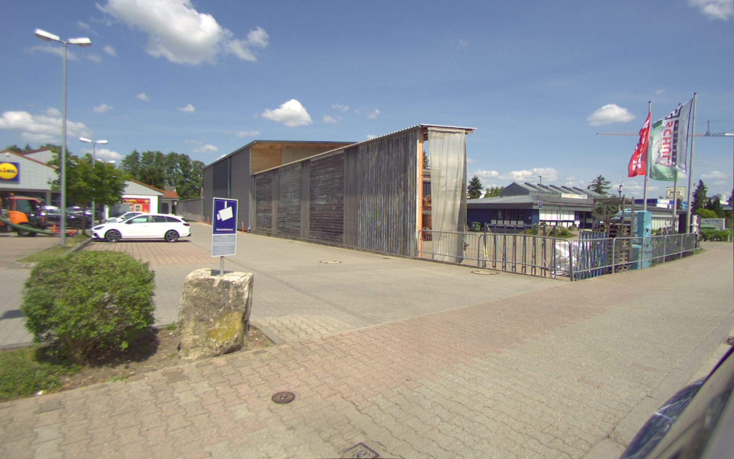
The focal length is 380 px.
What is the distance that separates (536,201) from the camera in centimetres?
4531

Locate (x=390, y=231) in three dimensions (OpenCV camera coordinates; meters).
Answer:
(1.20, 0.25, 16.01)

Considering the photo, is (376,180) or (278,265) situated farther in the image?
(376,180)

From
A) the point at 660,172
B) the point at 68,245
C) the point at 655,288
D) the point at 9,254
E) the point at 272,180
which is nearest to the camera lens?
the point at 655,288

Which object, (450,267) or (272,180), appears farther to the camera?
(272,180)

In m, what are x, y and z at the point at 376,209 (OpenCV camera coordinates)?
(0.63, -0.67, 16.90)

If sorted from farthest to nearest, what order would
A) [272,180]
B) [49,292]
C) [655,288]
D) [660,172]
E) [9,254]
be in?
[272,180] → [660,172] → [9,254] → [655,288] → [49,292]

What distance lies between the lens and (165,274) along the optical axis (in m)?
9.11

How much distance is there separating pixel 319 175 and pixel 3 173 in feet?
138

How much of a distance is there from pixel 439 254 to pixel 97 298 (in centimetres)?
1074

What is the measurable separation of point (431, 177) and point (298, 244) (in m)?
9.68

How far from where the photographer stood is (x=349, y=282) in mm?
8546

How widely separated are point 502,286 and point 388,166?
8.86 metres

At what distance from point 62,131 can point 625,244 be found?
66.7ft

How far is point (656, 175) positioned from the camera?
2240 cm

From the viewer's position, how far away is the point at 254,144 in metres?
32.3

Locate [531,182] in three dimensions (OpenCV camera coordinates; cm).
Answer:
(2690, -653, 6005)

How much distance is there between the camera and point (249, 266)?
37.1 ft

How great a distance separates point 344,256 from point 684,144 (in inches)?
773

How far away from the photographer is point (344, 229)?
1935cm

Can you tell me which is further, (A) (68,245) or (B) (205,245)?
(B) (205,245)

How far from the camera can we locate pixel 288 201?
25.9m

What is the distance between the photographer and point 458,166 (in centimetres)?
1487
